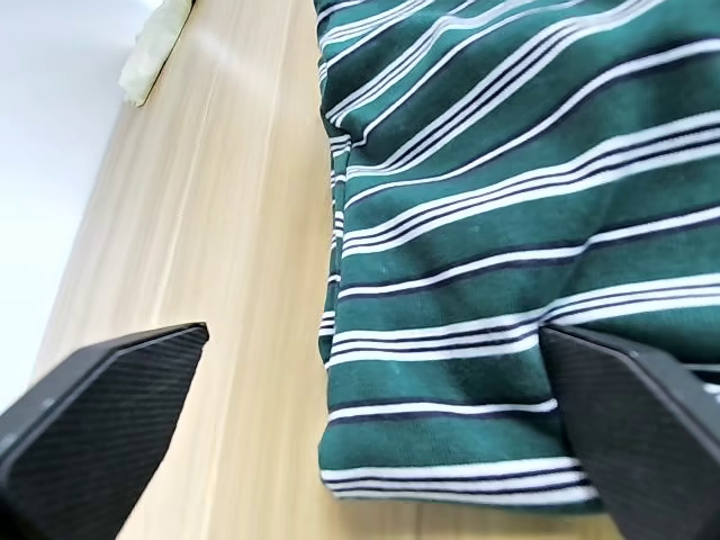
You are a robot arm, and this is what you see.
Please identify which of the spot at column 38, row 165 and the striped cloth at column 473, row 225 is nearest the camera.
striped cloth at column 473, row 225

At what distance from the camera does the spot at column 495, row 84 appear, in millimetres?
106

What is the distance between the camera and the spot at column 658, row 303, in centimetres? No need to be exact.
7

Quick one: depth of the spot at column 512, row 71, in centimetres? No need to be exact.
10

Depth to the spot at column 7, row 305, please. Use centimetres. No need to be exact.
52

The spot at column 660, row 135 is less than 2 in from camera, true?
No.

